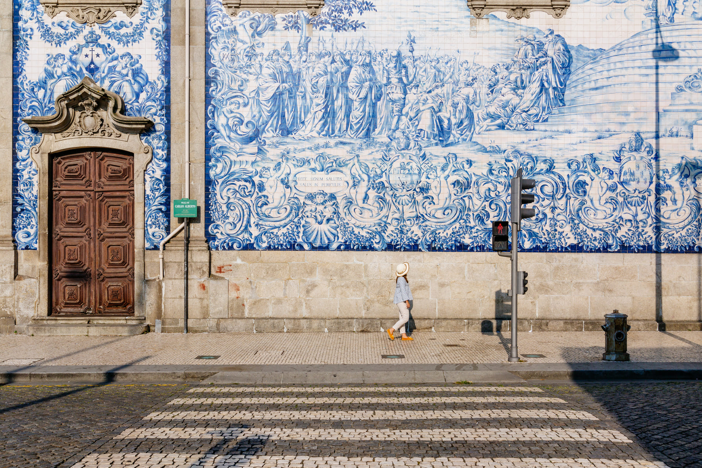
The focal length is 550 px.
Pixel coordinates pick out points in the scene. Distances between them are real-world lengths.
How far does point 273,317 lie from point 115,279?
364 centimetres

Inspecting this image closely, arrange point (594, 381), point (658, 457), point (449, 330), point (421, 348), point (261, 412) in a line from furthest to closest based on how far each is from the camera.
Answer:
point (449, 330)
point (421, 348)
point (594, 381)
point (261, 412)
point (658, 457)

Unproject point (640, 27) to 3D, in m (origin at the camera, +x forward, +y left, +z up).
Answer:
(12.21, -6.40, 4.57)

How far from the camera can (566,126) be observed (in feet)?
39.8

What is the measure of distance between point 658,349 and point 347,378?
5.78 m

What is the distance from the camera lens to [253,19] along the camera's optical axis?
40.5ft

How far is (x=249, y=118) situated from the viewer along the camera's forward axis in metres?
12.2

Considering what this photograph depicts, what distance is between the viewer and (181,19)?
40.4 feet

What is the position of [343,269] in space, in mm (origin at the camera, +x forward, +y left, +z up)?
(12141, 158, -780)

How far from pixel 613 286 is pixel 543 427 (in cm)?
745

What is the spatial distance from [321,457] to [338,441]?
0.46m

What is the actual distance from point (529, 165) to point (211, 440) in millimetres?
9325

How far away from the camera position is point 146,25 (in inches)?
484

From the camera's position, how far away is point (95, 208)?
1231cm

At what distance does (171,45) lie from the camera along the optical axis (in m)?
12.2

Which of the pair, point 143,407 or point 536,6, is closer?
point 143,407

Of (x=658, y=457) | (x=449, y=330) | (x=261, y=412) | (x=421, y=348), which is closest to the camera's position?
(x=658, y=457)

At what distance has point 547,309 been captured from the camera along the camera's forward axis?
476 inches

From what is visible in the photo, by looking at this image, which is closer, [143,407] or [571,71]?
[143,407]

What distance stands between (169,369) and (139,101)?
6.51m

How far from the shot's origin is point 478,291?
476 inches

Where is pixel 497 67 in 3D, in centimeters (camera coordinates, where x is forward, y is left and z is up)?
(1220, -323, 369)
